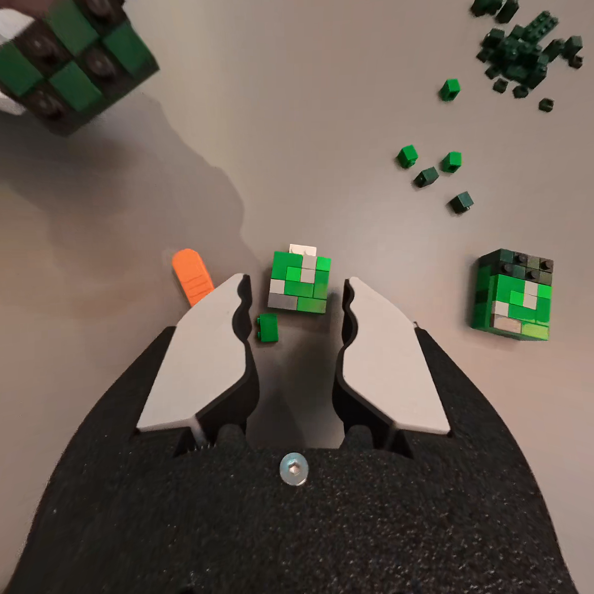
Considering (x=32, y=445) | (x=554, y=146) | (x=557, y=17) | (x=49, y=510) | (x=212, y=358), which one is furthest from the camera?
(x=557, y=17)

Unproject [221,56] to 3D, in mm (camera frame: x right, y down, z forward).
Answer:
(-54, -172, 178)

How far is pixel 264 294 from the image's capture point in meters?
0.152

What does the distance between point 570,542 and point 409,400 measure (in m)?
0.177

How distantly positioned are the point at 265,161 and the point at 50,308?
0.156m

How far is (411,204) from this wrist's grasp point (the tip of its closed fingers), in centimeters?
9.6

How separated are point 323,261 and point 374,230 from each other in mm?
48

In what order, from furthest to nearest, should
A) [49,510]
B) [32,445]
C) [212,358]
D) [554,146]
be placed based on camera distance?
[554,146]
[32,445]
[212,358]
[49,510]

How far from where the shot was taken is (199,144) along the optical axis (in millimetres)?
166

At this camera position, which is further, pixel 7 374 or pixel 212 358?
pixel 7 374

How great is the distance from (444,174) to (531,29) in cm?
14.7

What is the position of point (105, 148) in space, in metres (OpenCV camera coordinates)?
(-0.124, -0.096, 0.161)

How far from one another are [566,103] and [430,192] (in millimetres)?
137

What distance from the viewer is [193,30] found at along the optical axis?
0.180m

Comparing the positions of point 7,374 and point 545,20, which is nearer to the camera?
point 7,374

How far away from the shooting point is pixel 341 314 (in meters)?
0.153

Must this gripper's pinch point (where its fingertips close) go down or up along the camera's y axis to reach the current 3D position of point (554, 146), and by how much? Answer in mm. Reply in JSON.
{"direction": "up", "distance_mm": 100}

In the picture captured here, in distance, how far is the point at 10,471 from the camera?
0.418 feet

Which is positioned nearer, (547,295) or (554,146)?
(547,295)

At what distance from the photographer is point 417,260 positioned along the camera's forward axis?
0.529 feet

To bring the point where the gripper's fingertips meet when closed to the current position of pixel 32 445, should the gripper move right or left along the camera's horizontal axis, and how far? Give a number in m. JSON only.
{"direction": "left", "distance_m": 0.139}

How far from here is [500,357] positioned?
0.503ft

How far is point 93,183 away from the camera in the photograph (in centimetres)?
15.7

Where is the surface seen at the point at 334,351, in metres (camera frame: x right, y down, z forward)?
(0.022, 0.033, 0.148)

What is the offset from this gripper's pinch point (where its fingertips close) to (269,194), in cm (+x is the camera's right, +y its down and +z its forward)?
(-1.8, -5.7, 1.9)

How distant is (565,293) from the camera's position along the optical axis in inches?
6.41

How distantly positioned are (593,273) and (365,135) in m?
0.179
